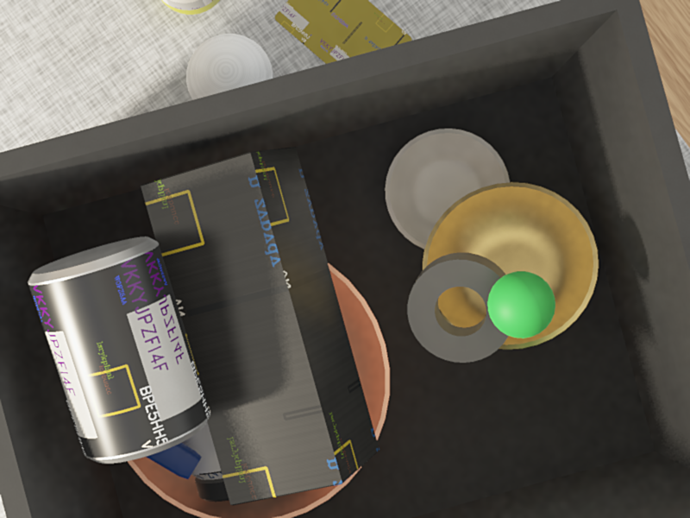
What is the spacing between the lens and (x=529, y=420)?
0.891m

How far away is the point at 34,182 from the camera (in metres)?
0.731

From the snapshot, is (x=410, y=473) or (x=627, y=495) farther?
(x=410, y=473)

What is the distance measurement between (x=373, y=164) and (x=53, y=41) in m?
0.245

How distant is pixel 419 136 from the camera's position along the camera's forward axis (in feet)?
2.859

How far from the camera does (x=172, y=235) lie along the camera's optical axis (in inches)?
28.56

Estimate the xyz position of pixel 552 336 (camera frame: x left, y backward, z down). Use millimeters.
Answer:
(-130, -793, 48)

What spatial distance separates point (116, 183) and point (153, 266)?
0.161 m

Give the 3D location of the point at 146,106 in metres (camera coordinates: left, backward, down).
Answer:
(0.142, -0.899, -0.108)

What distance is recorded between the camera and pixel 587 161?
0.853 m

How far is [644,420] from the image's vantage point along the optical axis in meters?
0.891

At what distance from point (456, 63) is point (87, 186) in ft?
0.839

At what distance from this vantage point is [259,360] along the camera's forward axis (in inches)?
28.26

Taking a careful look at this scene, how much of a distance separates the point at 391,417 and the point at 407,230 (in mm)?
133

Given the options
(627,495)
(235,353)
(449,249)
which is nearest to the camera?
(235,353)

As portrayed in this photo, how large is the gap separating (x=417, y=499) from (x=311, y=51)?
12.83 inches

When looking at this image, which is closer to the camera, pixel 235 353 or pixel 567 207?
pixel 235 353

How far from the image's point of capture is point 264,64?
2.804 feet

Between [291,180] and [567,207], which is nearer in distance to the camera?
[291,180]

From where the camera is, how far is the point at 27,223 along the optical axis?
843mm

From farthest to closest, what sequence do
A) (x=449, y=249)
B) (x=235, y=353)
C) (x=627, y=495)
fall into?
(x=449, y=249) → (x=627, y=495) → (x=235, y=353)

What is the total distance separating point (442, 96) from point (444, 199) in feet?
0.277

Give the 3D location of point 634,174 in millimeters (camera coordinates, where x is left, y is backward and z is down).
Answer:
(-169, -738, -49)
